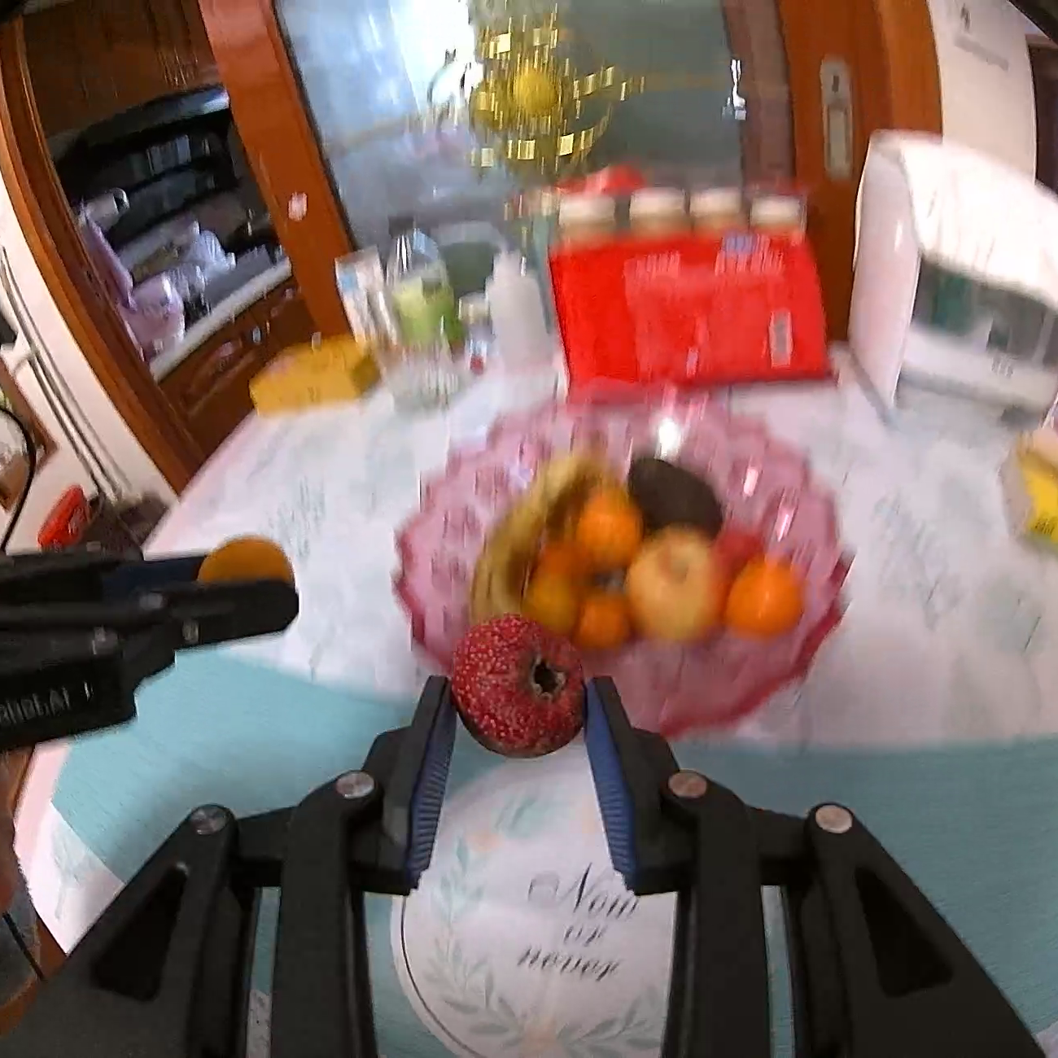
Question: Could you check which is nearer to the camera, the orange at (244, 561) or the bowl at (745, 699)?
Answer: Closer: the orange

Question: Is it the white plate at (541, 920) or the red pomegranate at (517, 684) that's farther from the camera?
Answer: The white plate is farther.

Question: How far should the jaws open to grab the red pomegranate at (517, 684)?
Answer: My estimate is 0.031 meters.

